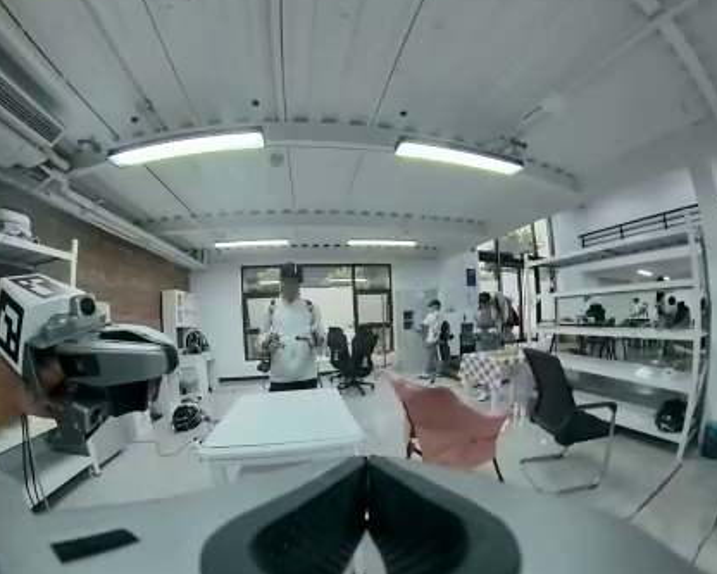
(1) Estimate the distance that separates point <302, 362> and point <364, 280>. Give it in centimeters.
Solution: About 348.5 centimeters.
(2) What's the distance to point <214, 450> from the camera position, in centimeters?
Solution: About 70.2 centimeters.
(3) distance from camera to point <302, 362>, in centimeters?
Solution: About 172.2 centimeters.
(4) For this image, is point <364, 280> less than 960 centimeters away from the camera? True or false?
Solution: True.
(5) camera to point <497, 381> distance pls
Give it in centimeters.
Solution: About 211.6 centimeters.
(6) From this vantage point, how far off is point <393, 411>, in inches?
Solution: About 116.1 inches.
